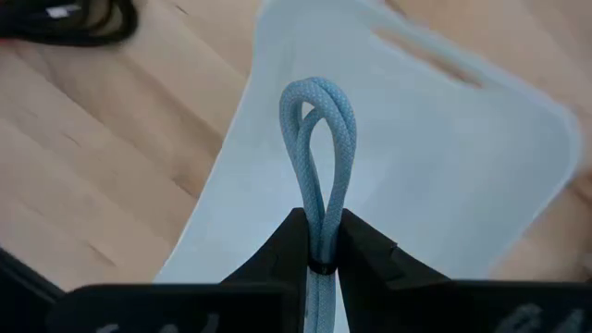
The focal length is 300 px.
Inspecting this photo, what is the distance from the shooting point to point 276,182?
8.39 inches

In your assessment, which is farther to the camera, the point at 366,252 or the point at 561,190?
the point at 561,190

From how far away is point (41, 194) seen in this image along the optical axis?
0.757ft

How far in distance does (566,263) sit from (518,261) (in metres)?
0.033

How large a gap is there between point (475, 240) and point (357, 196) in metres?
0.091

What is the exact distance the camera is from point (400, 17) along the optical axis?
18.1 cm

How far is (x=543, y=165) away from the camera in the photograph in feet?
0.645

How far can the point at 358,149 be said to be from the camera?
0.202m

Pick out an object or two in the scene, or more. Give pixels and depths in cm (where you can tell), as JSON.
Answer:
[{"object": "white bin", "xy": [444, 166], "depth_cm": 20.0}, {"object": "short silvery-grey cable", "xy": [319, 139]}]

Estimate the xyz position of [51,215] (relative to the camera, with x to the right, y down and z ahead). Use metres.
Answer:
(-0.193, 0.038, 0.235)

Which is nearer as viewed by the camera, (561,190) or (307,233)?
(307,233)

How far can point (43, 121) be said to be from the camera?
0.214m

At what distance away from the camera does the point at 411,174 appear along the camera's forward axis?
0.667 ft

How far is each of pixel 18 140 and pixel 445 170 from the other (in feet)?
1.010

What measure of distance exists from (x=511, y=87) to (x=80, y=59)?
0.283 meters

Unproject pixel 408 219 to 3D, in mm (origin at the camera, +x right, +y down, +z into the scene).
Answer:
(81, 36, 212)

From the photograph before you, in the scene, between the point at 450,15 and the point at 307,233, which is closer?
the point at 307,233

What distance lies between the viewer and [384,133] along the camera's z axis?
0.650 ft
